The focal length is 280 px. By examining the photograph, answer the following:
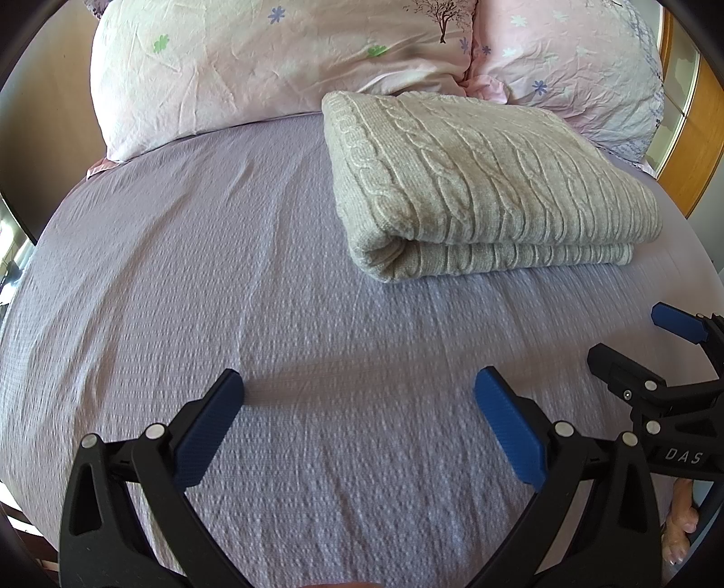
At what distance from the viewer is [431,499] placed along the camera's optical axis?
3.50 inches

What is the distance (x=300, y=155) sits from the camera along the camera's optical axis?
210mm

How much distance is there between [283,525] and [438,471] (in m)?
0.068

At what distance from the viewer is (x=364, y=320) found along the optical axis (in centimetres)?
13.2

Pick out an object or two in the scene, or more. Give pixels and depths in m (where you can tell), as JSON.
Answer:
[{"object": "beige cable-knit sweater", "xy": [480, 181]}, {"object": "lilac bed sheet", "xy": [226, 281], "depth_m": 0.140}]

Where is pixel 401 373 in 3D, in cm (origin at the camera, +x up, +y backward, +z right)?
(-3.3, -11.9, 1.6)

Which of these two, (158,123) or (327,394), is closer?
(327,394)

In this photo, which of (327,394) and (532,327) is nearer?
(327,394)

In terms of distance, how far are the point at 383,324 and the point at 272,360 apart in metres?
0.054

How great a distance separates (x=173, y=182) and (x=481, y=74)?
1.251 feet

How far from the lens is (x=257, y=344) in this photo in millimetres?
122

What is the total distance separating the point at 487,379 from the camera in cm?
10.3

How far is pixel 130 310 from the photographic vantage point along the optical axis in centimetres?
12.7

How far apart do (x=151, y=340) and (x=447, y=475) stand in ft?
0.524

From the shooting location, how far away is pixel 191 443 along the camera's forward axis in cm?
6.5

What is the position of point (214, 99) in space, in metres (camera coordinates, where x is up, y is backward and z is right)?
(0.215, -0.212, -0.162)

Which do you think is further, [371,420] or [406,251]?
[406,251]

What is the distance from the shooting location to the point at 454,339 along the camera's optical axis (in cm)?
12.9
